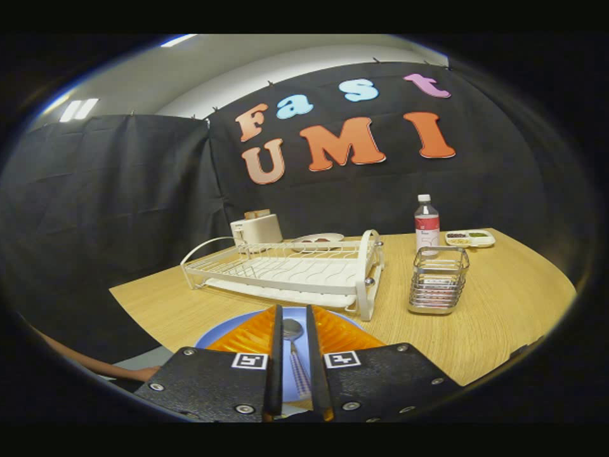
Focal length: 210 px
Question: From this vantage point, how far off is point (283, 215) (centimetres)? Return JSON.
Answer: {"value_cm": 104.2}

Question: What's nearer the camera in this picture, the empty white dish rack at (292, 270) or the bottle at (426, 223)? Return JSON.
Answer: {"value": "bottle"}

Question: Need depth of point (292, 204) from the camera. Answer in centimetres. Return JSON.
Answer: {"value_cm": 100.2}

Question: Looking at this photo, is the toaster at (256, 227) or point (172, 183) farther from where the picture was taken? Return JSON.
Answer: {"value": "point (172, 183)"}

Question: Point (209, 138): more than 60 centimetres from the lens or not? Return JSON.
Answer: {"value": true}

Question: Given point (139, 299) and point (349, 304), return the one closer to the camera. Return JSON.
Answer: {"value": "point (349, 304)"}

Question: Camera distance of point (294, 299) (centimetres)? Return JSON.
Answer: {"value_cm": 34.7}

